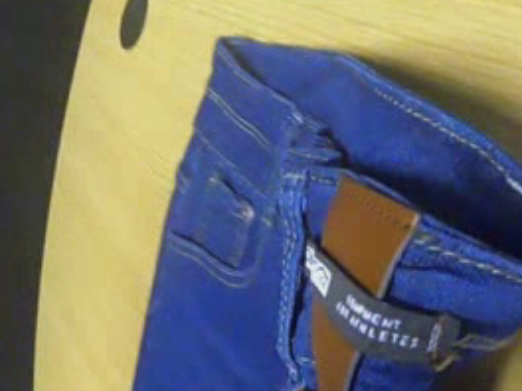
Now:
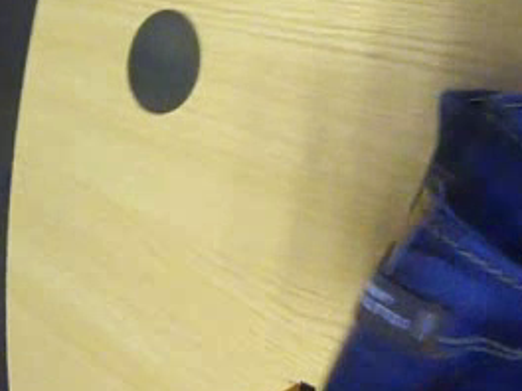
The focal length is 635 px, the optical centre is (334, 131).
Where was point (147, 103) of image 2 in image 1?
[126, 48]
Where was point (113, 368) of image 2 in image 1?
[85, 229]
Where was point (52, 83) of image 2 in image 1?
[94, 35]
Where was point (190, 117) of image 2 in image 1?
[138, 56]
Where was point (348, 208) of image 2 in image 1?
[180, 112]
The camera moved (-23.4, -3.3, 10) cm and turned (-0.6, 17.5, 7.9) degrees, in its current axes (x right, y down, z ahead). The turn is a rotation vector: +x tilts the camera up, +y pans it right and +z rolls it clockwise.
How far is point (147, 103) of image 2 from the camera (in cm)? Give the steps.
Same point in image 1: (126, 48)
Lens distortion: too large to triangulate
Estimated depth ≈ 34.6 cm
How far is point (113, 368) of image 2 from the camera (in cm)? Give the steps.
Same point in image 1: (85, 229)
Lens distortion: too large to triangulate
Estimated depth ≈ 37.2 cm
